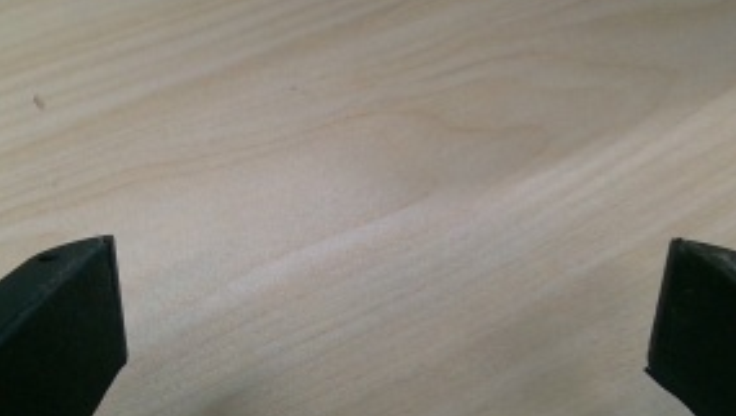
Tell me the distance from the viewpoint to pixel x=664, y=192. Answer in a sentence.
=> Pixel x=664, y=192 is at a depth of 13.2 cm.
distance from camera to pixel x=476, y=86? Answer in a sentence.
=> The range from the camera to pixel x=476, y=86 is 14.9 cm.
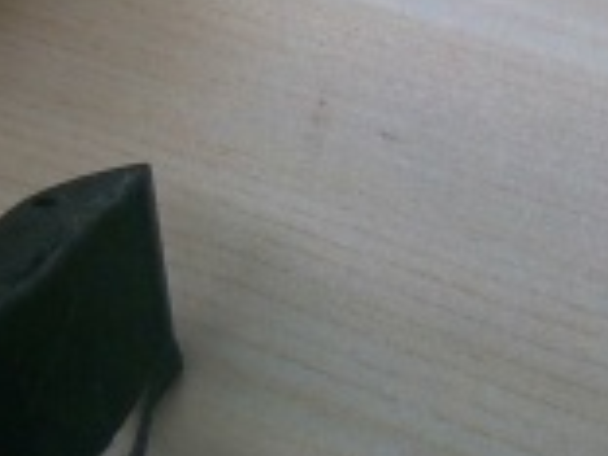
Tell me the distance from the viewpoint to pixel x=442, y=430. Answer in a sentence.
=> Pixel x=442, y=430 is at a depth of 9.5 cm.
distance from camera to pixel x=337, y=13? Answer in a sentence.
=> The range from the camera to pixel x=337, y=13 is 11.8 cm.
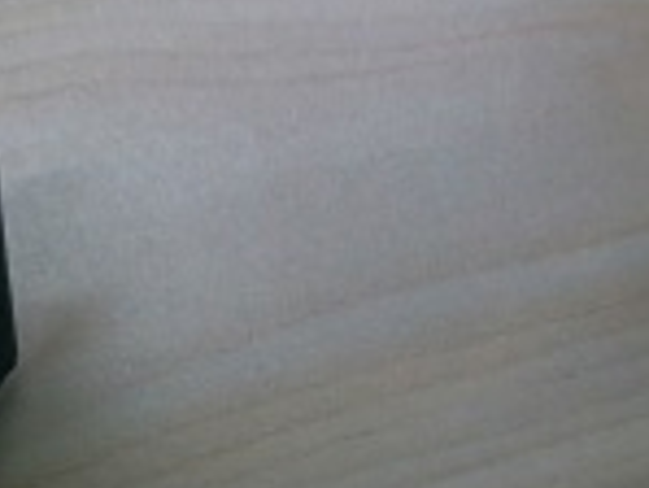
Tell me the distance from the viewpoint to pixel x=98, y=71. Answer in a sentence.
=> Pixel x=98, y=71 is at a depth of 11.6 cm.
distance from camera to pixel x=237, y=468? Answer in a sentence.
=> The range from the camera to pixel x=237, y=468 is 10.1 cm.
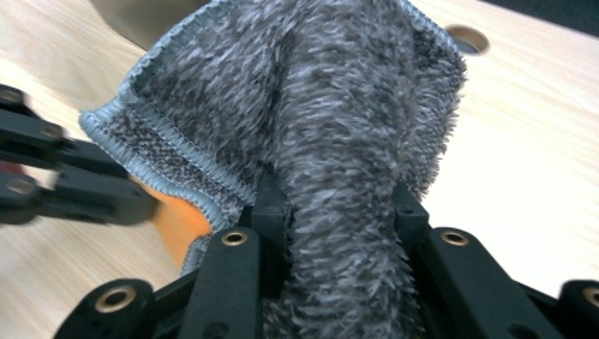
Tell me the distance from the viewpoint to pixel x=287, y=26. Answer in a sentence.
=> Pixel x=287, y=26 is at a depth of 9.1 cm.
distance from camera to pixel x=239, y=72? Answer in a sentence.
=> The range from the camera to pixel x=239, y=72 is 9.3 cm.
